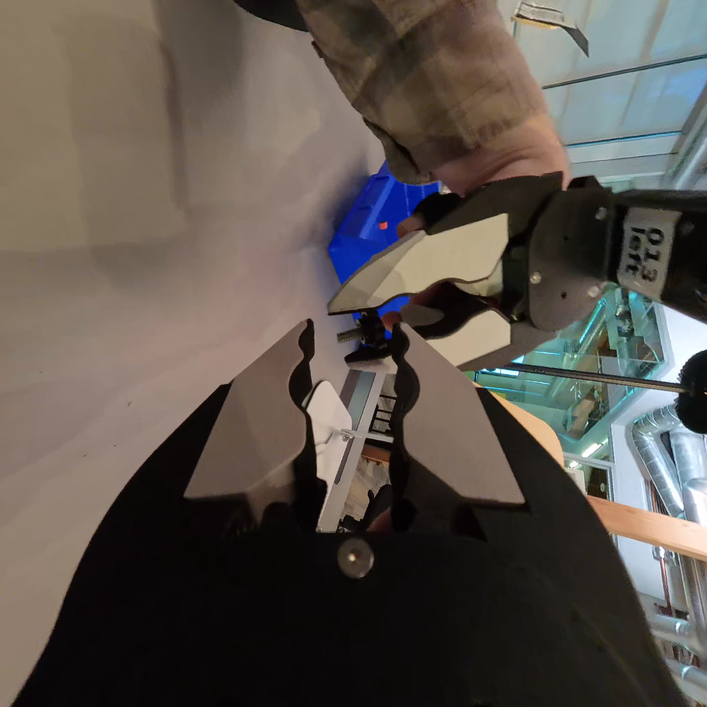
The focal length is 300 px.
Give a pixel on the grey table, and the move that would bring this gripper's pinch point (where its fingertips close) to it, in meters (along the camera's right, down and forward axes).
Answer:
[152,190], offset (-0.124, -0.085, 0.030)

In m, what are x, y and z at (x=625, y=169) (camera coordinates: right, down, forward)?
(3.616, -2.451, 3.944)

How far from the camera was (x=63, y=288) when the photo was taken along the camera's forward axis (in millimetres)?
149

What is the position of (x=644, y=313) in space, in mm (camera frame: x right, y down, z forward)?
(3701, -507, 3766)

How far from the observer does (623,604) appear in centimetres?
4.8

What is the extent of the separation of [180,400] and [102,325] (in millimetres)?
72

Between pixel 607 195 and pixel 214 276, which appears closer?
pixel 607 195

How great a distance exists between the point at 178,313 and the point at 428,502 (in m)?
0.20

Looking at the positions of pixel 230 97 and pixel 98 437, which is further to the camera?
pixel 230 97

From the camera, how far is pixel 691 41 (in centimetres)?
315.2

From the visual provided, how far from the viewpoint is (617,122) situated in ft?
12.55

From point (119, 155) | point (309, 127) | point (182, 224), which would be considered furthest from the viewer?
point (309, 127)

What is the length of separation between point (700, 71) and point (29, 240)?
5949 millimetres

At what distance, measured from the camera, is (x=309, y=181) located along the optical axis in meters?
0.33

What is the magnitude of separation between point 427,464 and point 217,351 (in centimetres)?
21.5

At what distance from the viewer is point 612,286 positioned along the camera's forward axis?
15.274 ft

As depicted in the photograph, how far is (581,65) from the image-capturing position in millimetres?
3531

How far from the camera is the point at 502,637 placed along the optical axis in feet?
0.14

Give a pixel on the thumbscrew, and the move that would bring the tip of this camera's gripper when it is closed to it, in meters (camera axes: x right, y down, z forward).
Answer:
(359, 334), offset (0.003, 0.006, -0.010)
